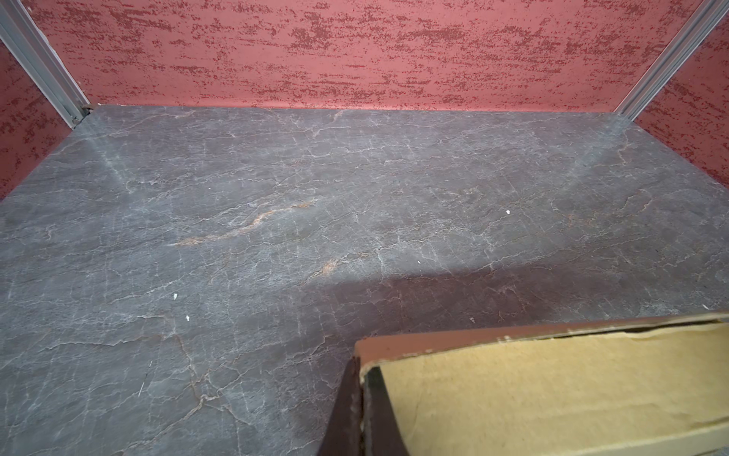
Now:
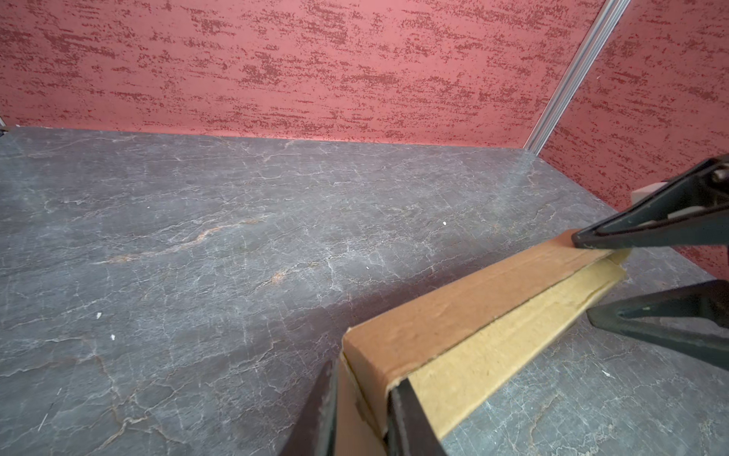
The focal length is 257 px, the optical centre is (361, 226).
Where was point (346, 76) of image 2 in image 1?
[403, 33]
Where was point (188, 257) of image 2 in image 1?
[246, 242]
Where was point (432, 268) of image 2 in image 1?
[490, 266]
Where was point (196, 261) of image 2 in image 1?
[253, 246]
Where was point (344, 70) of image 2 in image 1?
[401, 26]
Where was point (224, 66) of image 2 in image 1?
[273, 31]
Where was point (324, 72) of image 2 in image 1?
[378, 30]
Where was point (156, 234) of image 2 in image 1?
[217, 217]
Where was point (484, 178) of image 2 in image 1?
[560, 153]
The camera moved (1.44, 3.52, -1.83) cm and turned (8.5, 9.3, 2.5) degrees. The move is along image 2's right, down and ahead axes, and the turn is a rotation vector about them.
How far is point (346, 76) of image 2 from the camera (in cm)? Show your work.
Same point in image 1: (403, 33)
Lens distortion: small, but non-square pixels can throw off triangulation
Estimated depth ≈ 53.2 cm
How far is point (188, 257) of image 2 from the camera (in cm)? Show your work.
Same point in image 1: (246, 242)
Lens distortion: small
With the camera's turn undone = (246, 242) rotated by (-8.5, -9.3, -2.5) degrees = (190, 291)
Disparity in y = 291 − 257 = 34 px
Pixels from centre = 291 − 226 = 65 px
Depth = (focal length × move down − pixels from centre × move ahead) / disparity = (257 × 3.52 − 65 × (-1.83)) / 34 = (904.64 − (-118.95)) / 34 = 1023.59 / 34 = 30.1 cm
